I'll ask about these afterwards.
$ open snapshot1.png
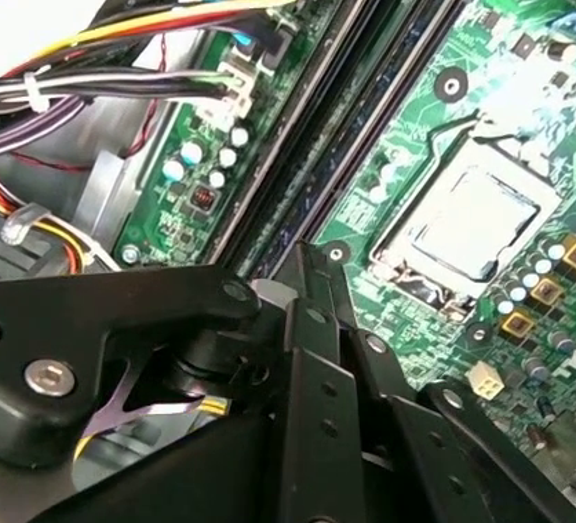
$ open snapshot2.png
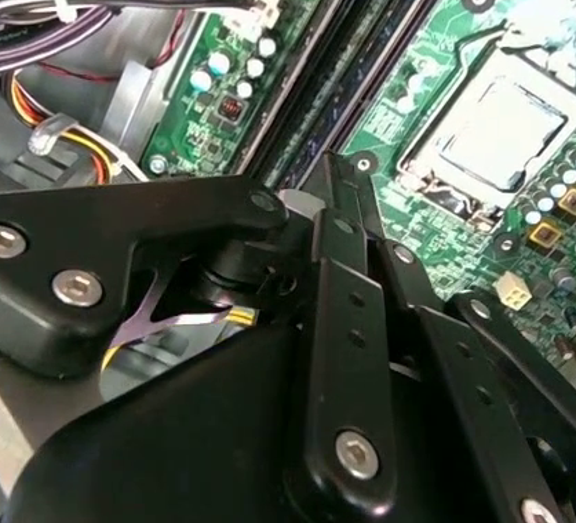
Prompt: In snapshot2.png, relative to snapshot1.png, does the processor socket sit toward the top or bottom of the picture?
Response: top

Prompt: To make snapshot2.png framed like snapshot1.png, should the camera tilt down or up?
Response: up

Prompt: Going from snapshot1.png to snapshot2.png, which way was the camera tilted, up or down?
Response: down

